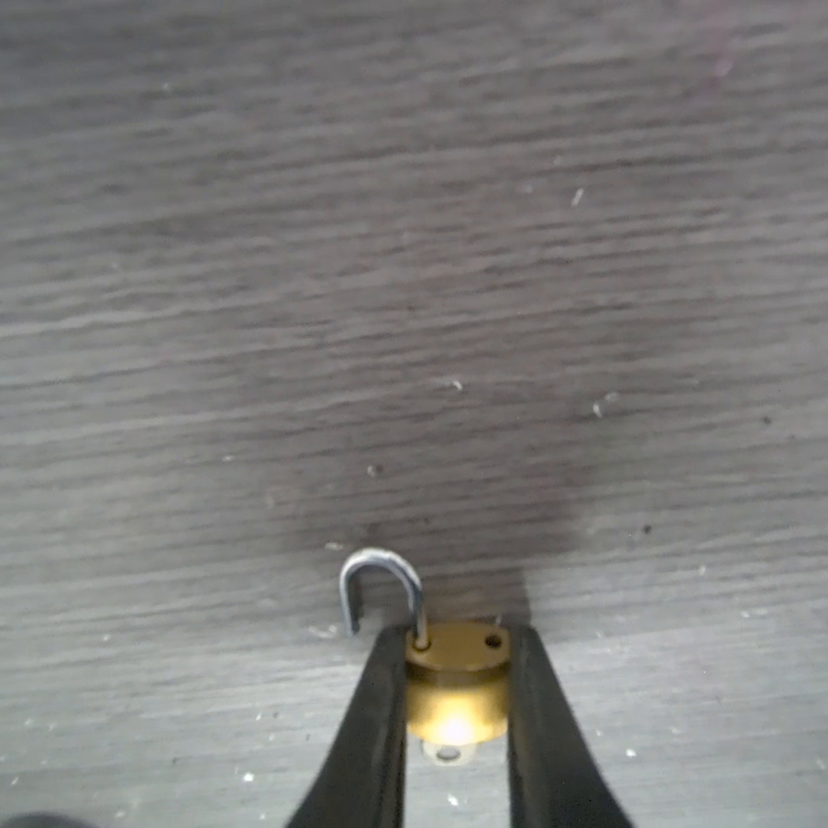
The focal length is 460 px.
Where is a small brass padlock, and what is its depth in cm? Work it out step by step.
Location: (457, 653)
Opposite edges: (381, 549), (492, 739)
Size in pixels = √((492 − 381)² + (739 − 549)²) = 220 px
Real size ≈ 4.0 cm
Depth = focal length × real size ÷ size in pixels = 460 × 4.0 ÷ 220 = 8.4 cm
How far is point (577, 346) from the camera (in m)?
0.075
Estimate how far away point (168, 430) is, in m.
0.078
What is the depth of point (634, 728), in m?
0.107
